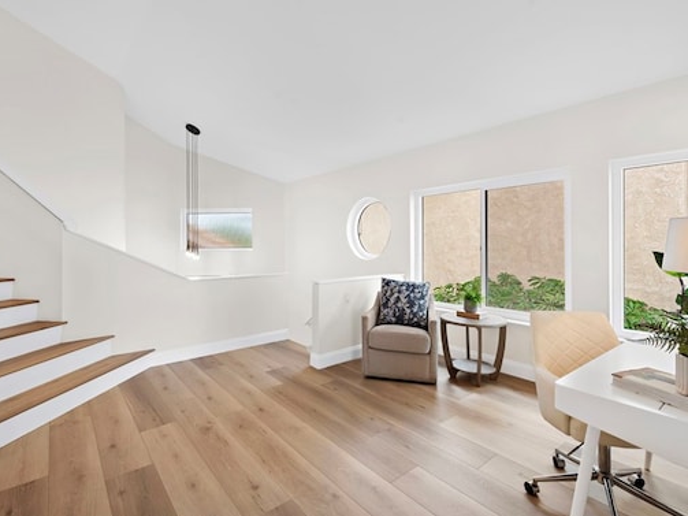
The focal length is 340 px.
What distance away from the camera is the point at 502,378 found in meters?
3.23

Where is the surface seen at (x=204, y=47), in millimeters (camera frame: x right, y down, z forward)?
(-1185, -1788, 2777)

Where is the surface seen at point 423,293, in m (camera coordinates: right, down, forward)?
(0.79, 0.35, 3.40)

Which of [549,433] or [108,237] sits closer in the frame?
[549,433]

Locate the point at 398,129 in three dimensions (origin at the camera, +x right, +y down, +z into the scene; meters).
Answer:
(0.56, -1.35, 3.48)

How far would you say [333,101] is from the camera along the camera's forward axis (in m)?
3.15

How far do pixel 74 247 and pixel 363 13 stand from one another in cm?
308

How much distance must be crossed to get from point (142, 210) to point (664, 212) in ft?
18.8

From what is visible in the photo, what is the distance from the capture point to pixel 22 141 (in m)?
3.04

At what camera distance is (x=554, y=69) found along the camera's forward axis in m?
2.36

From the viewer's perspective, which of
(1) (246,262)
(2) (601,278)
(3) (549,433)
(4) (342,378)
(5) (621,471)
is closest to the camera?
(5) (621,471)

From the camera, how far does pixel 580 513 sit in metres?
1.33

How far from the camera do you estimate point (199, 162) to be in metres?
5.21

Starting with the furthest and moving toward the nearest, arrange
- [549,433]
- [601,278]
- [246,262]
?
[246,262] > [601,278] > [549,433]

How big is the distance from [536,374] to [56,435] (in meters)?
2.98

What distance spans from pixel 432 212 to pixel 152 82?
3427mm

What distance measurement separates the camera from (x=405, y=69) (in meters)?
2.56

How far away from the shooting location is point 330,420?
2.46m

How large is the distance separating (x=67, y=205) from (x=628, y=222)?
5.05 metres

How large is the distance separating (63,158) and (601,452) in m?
4.83

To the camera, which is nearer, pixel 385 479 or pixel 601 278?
pixel 385 479

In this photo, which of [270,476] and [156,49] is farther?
[156,49]

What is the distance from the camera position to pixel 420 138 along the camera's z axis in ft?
12.0
